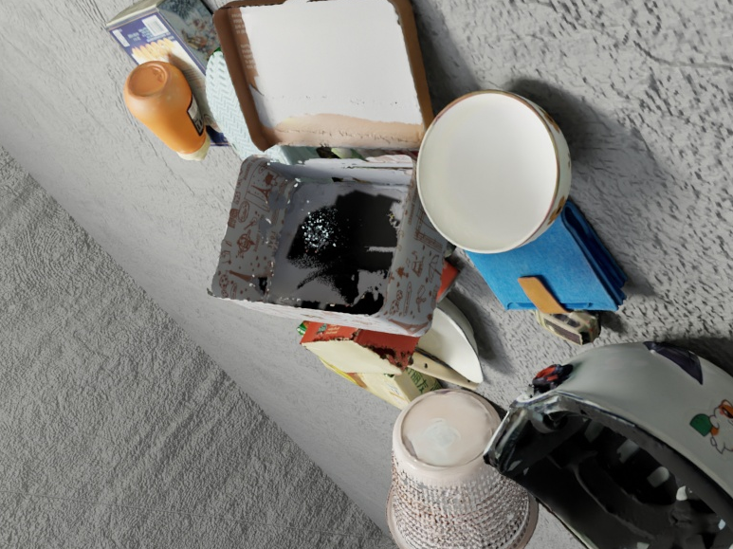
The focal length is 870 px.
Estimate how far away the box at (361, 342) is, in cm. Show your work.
Opposite edges: (300, 342), (412, 358)
True size across the line of sight ≈ 14.0 cm
Apparent size = sqrt((412 - 300)^2 + (358 - 342)^2) = 113 px
Distance from the camera = focal length * true size / apparent size = 870 * 14.0 / 113 = 107.8 cm
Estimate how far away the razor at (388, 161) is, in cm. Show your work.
Opposite edges: (320, 150), (450, 257)
True size across the line of sight ≈ 16.5 cm
Apparent size = sqrt((450 - 320)^2 + (257 - 150)^2) = 168 px
Distance from the camera = focal length * true size / apparent size = 870 * 16.5 / 168 = 85.4 cm
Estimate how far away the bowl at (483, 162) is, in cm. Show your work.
Opposite edges: (492, 89), (492, 254)
True size across the line of sight ≈ 11.8 cm
Apparent size = 254 - 89 = 165 px
Distance from the camera = focal length * true size / apparent size = 870 * 11.8 / 165 = 62.2 cm
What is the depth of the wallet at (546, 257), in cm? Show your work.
Opposite edges: (499, 302), (607, 248)
True size across the line of sight ≈ 10.1 cm
Apparent size = sqrt((607 - 499)^2 + (302 - 248)^2) = 121 px
Distance from the camera = focal length * true size / apparent size = 870 * 10.1 / 121 = 72.6 cm
